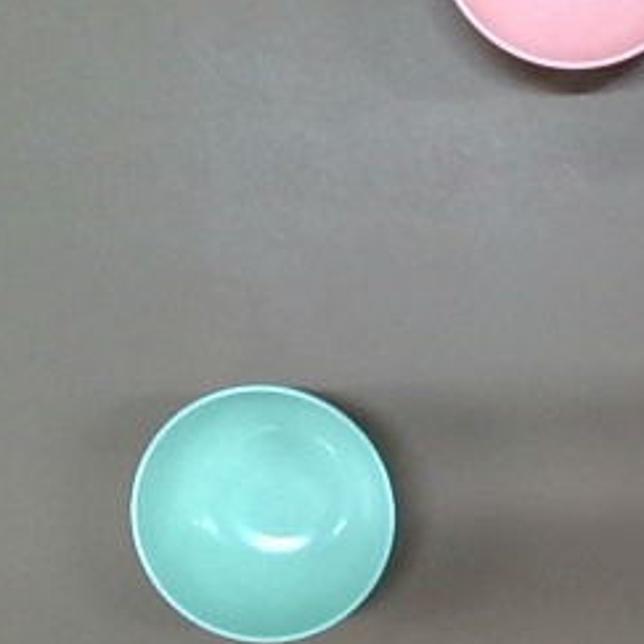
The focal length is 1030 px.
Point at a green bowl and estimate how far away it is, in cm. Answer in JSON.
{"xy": [261, 502], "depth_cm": 56.4}
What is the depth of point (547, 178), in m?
0.551
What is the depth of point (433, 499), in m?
0.574
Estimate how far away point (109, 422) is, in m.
0.571
